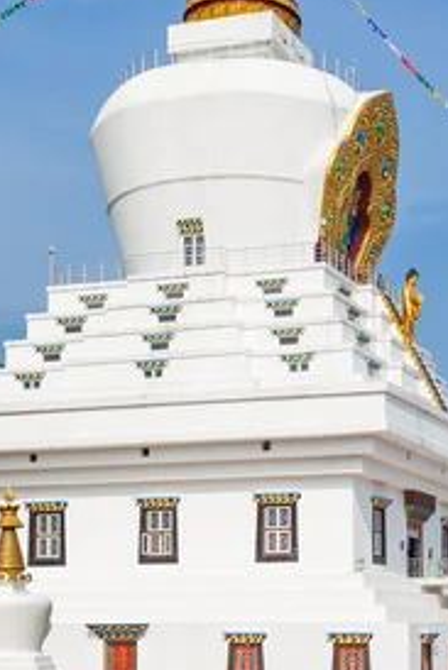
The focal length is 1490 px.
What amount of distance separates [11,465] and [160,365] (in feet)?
14.5

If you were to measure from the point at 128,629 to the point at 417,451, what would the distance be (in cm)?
800

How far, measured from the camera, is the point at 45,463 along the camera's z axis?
117ft

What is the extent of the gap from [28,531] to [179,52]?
13529 mm

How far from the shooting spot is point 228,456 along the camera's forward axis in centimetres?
3360

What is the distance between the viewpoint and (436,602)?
1409 inches

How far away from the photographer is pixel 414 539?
122 ft

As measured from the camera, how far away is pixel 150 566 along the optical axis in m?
34.5

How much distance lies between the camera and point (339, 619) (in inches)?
1233

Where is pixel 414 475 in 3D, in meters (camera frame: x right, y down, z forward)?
(4.69, 3.46, 36.46)

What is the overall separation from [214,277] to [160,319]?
1.68 meters

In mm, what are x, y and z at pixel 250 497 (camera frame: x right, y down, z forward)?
(612, 3701, 33757)

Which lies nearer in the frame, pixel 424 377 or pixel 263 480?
pixel 263 480

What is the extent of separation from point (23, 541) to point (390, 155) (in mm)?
14453

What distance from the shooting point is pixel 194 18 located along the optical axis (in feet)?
135

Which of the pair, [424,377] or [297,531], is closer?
[297,531]

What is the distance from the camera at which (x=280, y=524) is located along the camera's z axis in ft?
110

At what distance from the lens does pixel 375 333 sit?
37.4 metres

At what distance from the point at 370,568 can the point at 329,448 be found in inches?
119

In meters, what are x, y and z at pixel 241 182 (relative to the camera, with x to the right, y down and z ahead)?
(0.43, -3.82, 37.35)
